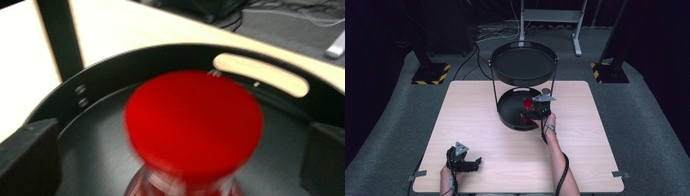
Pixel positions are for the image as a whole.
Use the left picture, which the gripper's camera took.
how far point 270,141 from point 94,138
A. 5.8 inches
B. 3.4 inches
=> A
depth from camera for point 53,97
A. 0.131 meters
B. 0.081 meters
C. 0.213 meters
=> C
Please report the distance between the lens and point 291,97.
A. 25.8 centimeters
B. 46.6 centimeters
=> A
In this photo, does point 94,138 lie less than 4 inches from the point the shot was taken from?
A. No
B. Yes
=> A
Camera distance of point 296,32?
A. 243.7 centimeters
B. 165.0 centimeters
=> B
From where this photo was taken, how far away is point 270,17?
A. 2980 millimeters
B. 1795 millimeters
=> B
